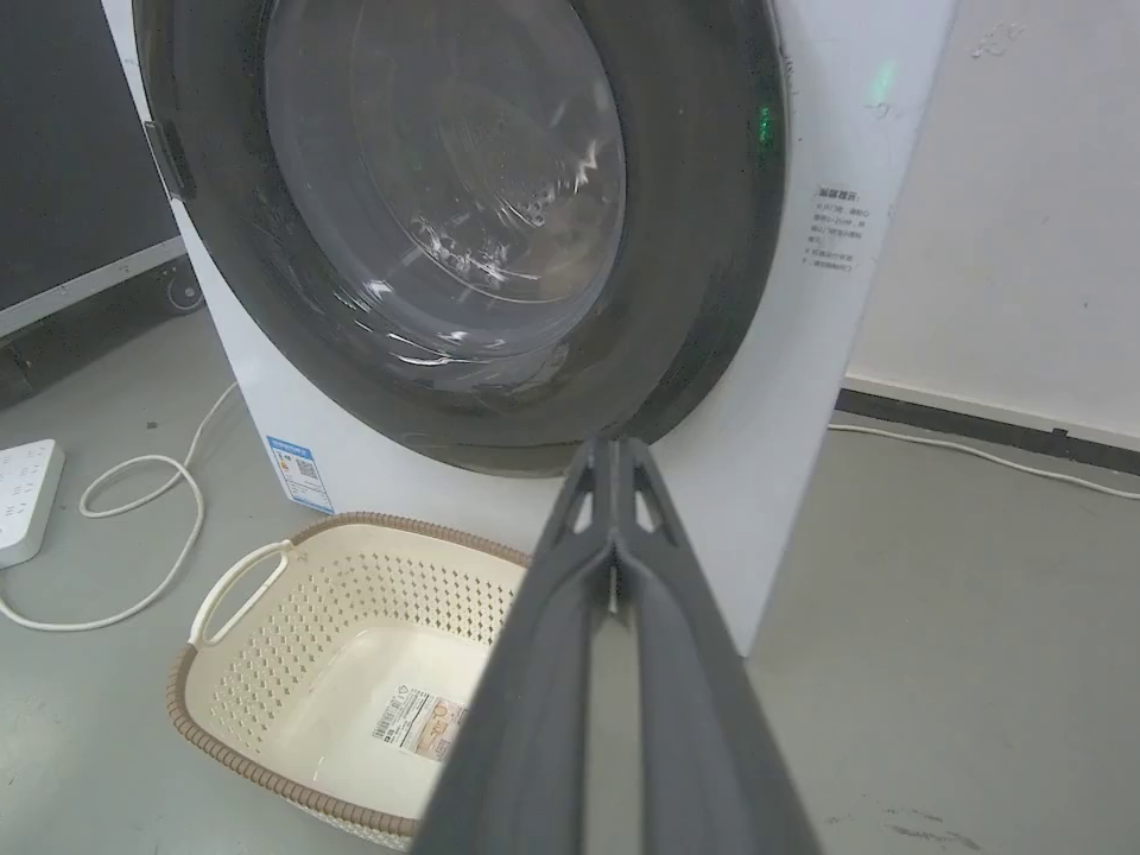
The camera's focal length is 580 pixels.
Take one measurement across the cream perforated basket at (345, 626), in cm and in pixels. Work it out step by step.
Actual size ~ 25.1 cm
Edges: (276, 793), (392, 516)
Size in the image = sqrt((392 - 276)**2 + (793 - 516)**2) = 300 px
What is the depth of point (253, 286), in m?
0.510
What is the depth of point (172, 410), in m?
0.985
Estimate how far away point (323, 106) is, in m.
0.456
